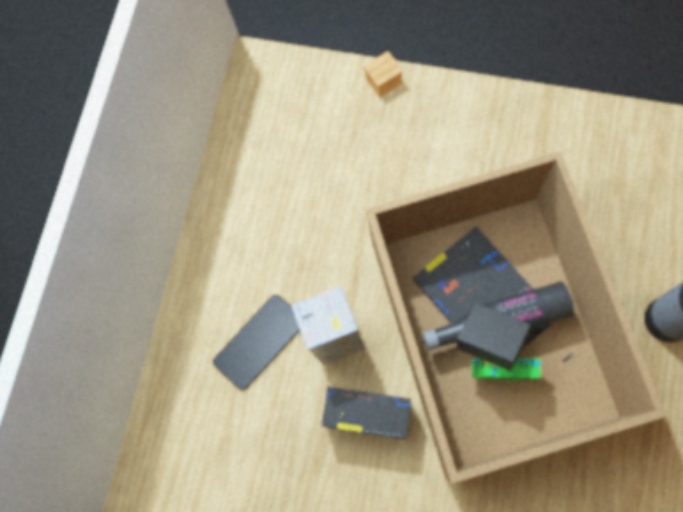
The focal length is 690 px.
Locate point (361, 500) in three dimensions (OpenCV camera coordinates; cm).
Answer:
(3.2, 37.8, 106.3)

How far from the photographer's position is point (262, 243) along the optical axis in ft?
3.92

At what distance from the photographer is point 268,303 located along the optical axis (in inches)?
45.49

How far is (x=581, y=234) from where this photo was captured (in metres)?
0.99

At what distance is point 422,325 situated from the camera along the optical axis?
1127 millimetres

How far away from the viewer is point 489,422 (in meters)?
1.07

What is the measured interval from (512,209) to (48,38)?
156.6 cm

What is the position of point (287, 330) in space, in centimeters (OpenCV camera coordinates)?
(-8.8, 12.2, 114.0)

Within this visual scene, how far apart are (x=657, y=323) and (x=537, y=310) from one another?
191 mm

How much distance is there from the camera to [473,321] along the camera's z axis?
1.00 metres

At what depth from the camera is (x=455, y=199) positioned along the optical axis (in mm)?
1051

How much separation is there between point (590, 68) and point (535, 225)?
0.96m

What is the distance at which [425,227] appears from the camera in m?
1.14

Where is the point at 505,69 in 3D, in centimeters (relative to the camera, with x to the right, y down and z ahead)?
(45.7, -51.8, 193.0)

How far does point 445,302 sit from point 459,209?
0.15 metres

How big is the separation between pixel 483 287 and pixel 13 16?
5.677 feet

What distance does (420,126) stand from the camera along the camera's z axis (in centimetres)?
122.7
